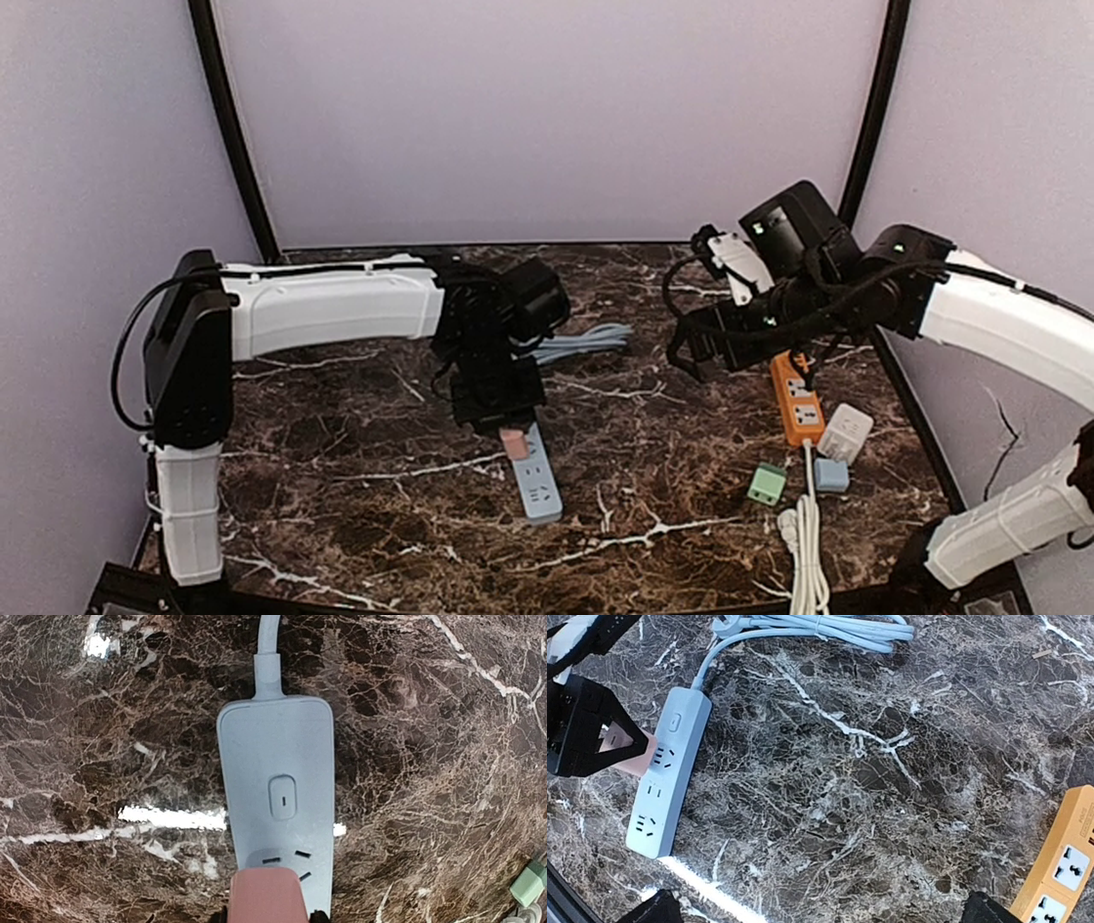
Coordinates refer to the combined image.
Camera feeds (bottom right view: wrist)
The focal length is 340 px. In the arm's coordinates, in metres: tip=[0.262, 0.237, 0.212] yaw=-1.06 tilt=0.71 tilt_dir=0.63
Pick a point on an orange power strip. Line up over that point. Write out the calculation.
Orange power strip: pixel (1069, 861)
Going straight down, the gripper lands at: (846, 861)
Offset right in the picture ≈ 0.205 m
Offset up in the picture ≈ -0.016 m
Picture right, in the arm's axes = (cos(yaw), sin(yaw)) = (cos(-1.06), sin(-1.06)) = (0.489, -0.872)
Picture up, in the arm's axes = (-sin(yaw), cos(yaw)) = (0.872, 0.489)
Move = offset right * picture right + offset up * picture up = 0.205 * (0.489, -0.872) + (-0.016) * (0.872, 0.489) = (0.086, -0.187) m
Goal = tip + move = (0.262, 0.237) + (0.086, -0.187) = (0.348, 0.050) m
Length of the move = sqrt(0.086^2 + (-0.187)^2) = 0.206 m
Lined up to begin with (within 0.02 m)? 0.206 >= 0.02, so no
